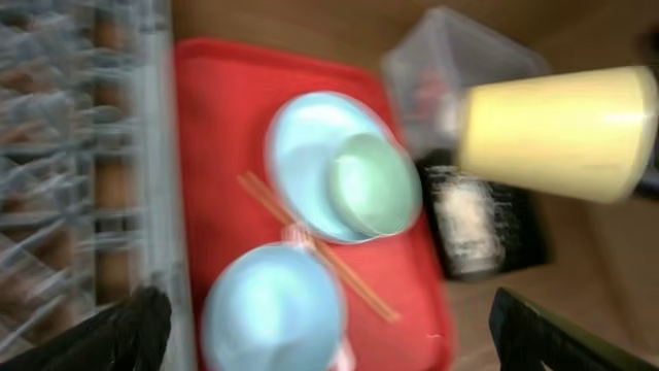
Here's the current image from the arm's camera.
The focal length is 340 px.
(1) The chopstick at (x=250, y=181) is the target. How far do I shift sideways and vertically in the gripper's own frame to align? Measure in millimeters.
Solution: Go 81 mm to the left and 74 mm down.
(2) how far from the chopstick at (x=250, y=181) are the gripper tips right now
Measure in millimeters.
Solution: Close to 261 mm.
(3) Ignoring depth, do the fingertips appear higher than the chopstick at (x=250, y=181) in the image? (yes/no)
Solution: No.
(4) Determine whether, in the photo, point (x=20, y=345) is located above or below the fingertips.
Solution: Point (x=20, y=345) appears below the fingertips in the photo.
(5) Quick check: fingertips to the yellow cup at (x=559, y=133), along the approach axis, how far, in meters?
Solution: 0.097 m from the fingertips.
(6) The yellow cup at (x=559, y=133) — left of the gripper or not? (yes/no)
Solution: No
